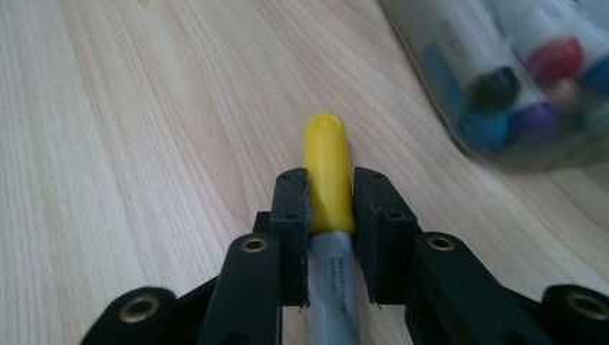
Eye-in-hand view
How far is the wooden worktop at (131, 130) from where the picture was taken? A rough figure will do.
Approximately 13 cm.

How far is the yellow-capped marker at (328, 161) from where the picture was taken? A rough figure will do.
Approximately 10 cm.

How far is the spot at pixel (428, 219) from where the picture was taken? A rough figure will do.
Approximately 11 cm.

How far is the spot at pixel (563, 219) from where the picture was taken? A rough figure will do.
Approximately 11 cm.

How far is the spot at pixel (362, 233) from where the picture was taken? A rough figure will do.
Approximately 9 cm.

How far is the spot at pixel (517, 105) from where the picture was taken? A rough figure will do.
Approximately 10 cm.

